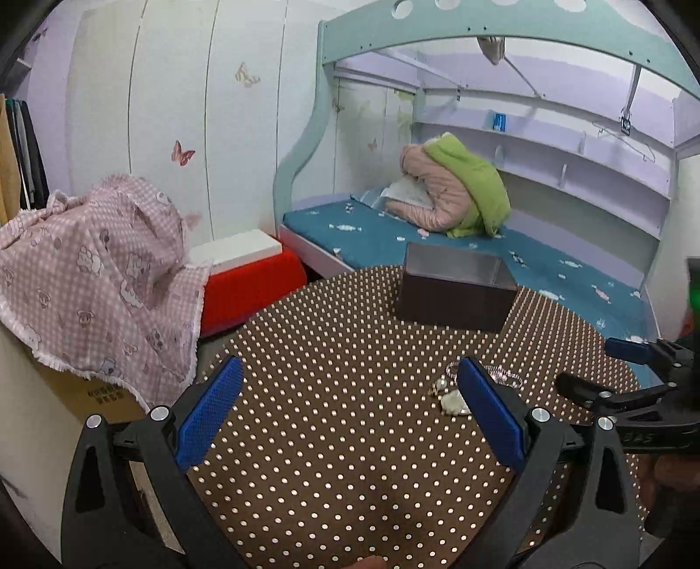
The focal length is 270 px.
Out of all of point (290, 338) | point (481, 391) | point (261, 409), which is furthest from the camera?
point (290, 338)

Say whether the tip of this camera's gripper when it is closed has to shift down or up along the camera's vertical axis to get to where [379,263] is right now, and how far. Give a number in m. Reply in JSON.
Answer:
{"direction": "up", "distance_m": 0.105}

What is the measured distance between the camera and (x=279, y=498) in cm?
14.1

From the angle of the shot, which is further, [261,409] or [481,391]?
[261,409]

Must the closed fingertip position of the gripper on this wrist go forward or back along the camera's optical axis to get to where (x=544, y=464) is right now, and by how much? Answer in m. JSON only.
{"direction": "back", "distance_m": 0.088}

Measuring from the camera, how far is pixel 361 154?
1661mm

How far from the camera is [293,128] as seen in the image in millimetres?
1301

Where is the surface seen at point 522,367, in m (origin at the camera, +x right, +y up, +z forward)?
(0.198, -0.100, 0.252)

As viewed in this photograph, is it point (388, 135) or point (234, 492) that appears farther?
point (388, 135)

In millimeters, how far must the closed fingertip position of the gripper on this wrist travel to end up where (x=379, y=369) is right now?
142

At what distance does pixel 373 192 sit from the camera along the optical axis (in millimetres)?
1711

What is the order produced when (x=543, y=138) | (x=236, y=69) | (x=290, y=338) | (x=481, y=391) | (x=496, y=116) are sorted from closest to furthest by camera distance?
(x=481, y=391) → (x=290, y=338) → (x=236, y=69) → (x=543, y=138) → (x=496, y=116)

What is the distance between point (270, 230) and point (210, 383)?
1.526m

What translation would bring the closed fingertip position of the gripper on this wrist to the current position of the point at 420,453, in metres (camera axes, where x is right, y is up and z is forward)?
(0.056, -0.103, 0.048)

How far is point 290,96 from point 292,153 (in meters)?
0.345

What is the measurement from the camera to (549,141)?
1107 millimetres

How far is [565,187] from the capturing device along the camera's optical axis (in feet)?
3.680

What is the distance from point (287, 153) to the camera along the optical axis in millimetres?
1354

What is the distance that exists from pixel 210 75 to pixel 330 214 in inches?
41.24

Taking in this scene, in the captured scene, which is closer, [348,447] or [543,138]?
[348,447]

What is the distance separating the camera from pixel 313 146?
4.646ft

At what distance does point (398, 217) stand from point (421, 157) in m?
0.384

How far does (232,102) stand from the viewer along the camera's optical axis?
102.7 cm

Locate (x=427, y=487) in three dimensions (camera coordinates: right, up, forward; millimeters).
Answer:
(58, -155, 152)

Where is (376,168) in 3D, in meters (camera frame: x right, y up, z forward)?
(0.186, 0.803, 1.793)

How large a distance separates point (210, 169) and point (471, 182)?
133.5 cm

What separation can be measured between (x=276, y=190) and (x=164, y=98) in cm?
83.1
